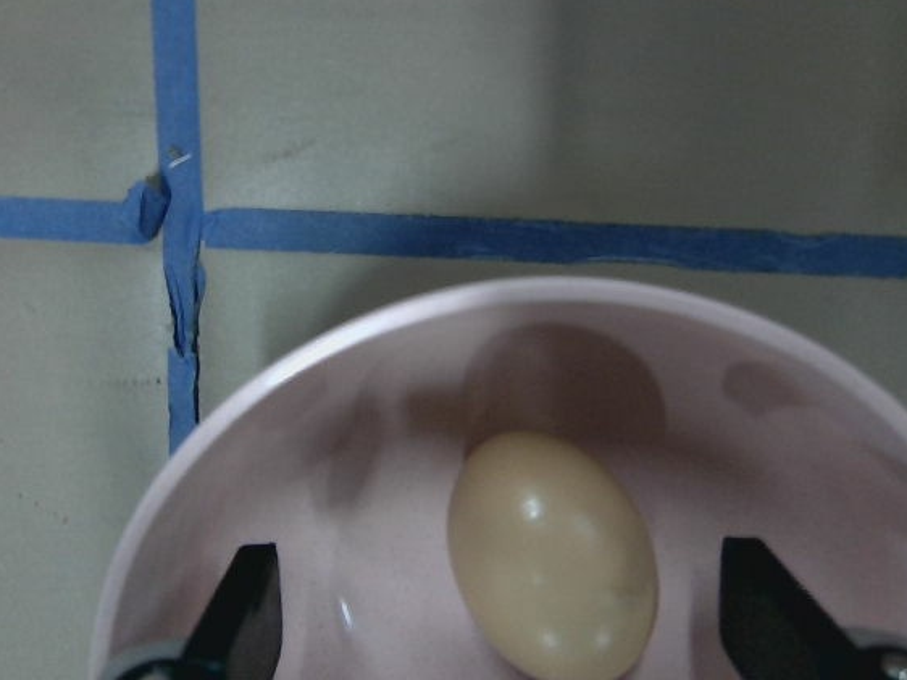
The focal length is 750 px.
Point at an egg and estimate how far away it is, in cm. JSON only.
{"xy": [549, 541], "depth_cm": 15.2}
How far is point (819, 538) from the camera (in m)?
0.161
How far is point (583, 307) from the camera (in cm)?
15.8
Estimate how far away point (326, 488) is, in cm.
17.0
